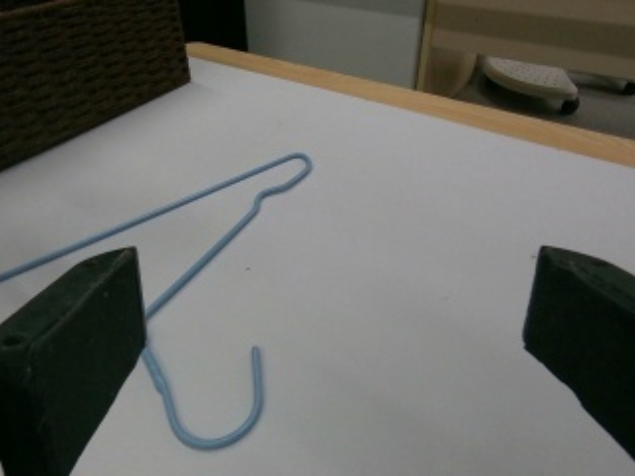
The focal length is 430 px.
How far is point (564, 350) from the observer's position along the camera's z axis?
87mm

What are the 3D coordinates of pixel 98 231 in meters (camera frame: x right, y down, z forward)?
(-0.170, -0.005, 0.325)

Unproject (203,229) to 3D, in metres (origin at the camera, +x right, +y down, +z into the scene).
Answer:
(-0.087, -0.007, 0.324)

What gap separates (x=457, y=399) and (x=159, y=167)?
1.022ft

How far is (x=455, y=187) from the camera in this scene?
35.7cm

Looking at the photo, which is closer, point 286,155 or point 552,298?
point 552,298

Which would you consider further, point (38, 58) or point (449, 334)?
point (38, 58)

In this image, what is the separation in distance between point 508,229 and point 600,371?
255mm

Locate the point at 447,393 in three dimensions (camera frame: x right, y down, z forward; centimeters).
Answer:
(6.6, 8.0, 22.3)

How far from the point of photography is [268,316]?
0.858ft

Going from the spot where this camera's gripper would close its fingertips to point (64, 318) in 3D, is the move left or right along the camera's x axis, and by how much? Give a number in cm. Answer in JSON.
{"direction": "left", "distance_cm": 4.2}

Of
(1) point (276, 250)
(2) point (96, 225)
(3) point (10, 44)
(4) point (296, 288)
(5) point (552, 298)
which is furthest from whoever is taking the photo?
(3) point (10, 44)

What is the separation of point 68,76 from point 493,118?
17.11 inches

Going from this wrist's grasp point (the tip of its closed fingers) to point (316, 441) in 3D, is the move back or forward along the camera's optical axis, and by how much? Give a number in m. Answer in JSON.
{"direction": "forward", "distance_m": 0.093}

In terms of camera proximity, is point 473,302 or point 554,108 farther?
point 554,108

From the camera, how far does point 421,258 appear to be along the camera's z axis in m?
0.296

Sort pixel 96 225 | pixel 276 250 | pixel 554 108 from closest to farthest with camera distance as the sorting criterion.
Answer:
pixel 276 250
pixel 96 225
pixel 554 108

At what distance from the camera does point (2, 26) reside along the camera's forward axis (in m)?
0.352

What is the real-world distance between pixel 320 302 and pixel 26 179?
305mm

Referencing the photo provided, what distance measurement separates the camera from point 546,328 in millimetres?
91

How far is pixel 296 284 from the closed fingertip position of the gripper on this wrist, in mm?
170

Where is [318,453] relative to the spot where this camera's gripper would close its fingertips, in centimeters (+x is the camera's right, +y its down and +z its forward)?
(-0.3, 9.4, 8.9)

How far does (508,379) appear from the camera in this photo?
22.9 cm

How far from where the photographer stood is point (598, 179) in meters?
0.360

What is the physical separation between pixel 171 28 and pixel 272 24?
1.209 m

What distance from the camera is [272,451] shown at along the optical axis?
202mm

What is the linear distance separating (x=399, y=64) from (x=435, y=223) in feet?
4.229
